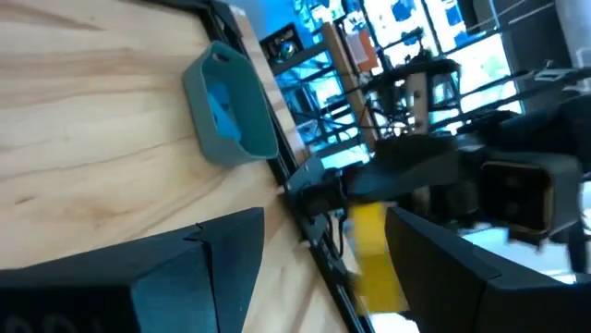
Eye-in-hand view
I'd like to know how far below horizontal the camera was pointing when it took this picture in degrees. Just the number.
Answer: 24
